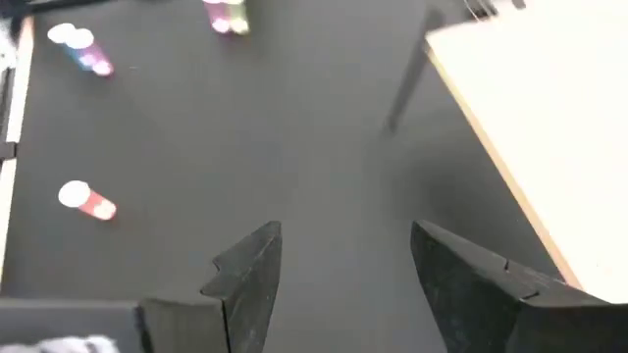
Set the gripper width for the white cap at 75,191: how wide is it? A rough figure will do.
29 mm

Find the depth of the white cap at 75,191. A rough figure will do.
323 mm

